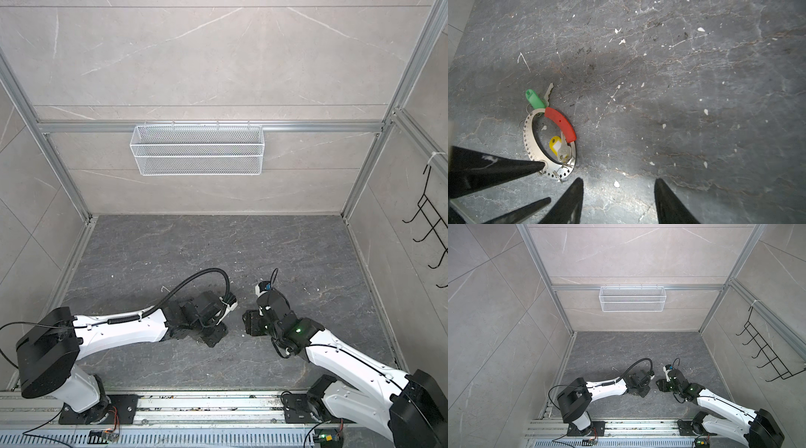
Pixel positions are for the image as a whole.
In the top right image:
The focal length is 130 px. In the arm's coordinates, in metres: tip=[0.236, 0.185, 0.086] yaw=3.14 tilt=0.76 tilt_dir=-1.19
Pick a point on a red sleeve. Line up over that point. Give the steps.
Red sleeve: at (561, 123)
Going straight down, the gripper lands at: (637, 166)
Error right in the picture ~ -0.125 m
Error up in the picture ~ 0.057 m
Picture right, in the arm's axes = (cos(yaw), sin(yaw)) = (cos(3.14), sin(3.14)) = (-1.000, 0.002)
Picture up, in the arm's axes = (-sin(yaw), cos(yaw)) = (-0.002, -1.000)
Move = error right * picture right + error up * picture up = -0.125 * (-1.000, 0.002) + 0.057 * (-0.002, -1.000) = (0.125, -0.057) m
New position = tip + move = (0.236, 0.185) + (0.125, -0.057) = (0.361, 0.128) m
Length of the move = sqrt(0.125**2 + (-0.057)**2) = 0.137 m
Lined up already (within 0.02 m)? 0.137 >= 0.02, so no
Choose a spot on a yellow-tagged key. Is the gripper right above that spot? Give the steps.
Yellow-tagged key: at (555, 145)
Going straight down, the gripper lands at: (637, 166)
Error right in the picture ~ -0.139 m
Error up in the picture ~ 0.024 m
Picture right, in the arm's axes = (cos(yaw), sin(yaw)) = (cos(3.14), sin(3.14)) = (-1.000, 0.002)
Picture up, in the arm's axes = (-sin(yaw), cos(yaw)) = (-0.002, -1.000)
Move = error right * picture right + error up * picture up = -0.139 * (-1.000, 0.002) + 0.024 * (-0.002, -1.000) = (0.139, -0.024) m
New position = tip + move = (0.236, 0.185) + (0.139, -0.024) = (0.375, 0.161) m
Length of the move = sqrt(0.139**2 + (-0.024)**2) = 0.141 m
Lined up (within 0.02 m)? 0.141 >= 0.02, so no
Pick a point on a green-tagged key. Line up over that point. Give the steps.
Green-tagged key: at (535, 100)
Going straight down, the gripper lands at: (637, 166)
Error right in the picture ~ -0.182 m
Error up in the picture ~ 0.101 m
Picture right, in the arm's axes = (cos(yaw), sin(yaw)) = (cos(3.14), sin(3.14)) = (-1.000, 0.002)
Picture up, in the arm's axes = (-sin(yaw), cos(yaw)) = (-0.002, -1.000)
Move = error right * picture right + error up * picture up = -0.182 * (-1.000, 0.002) + 0.101 * (-0.002, -1.000) = (0.182, -0.101) m
New position = tip + move = (0.236, 0.185) + (0.182, -0.101) = (0.418, 0.084) m
Length of the move = sqrt(0.182**2 + (-0.101)**2) = 0.208 m
Lined up already (within 0.02 m)? 0.208 >= 0.02, so no
